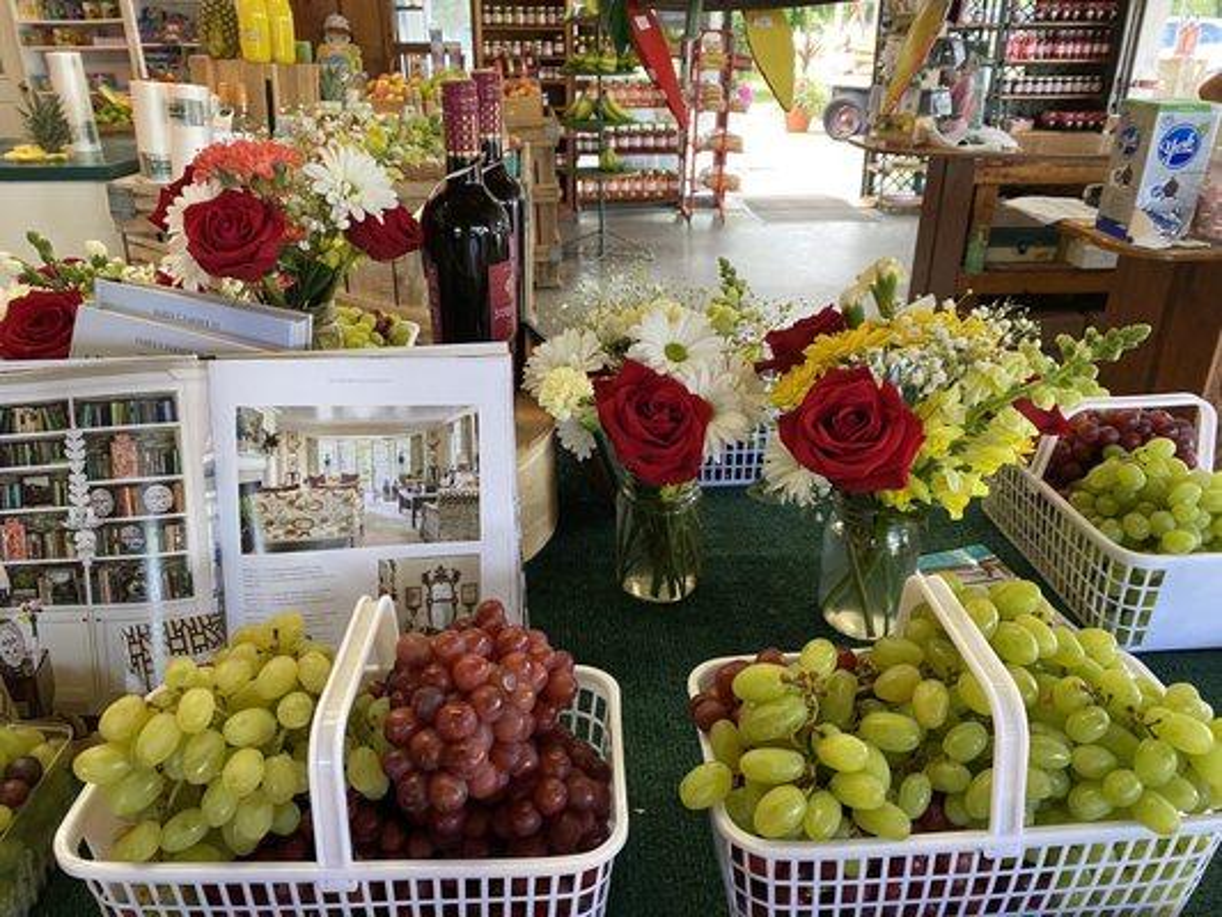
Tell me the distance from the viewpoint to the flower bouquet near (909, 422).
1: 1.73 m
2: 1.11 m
2
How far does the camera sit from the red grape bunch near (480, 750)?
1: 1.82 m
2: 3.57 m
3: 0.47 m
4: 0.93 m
4
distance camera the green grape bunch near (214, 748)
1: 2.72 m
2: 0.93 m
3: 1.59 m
2
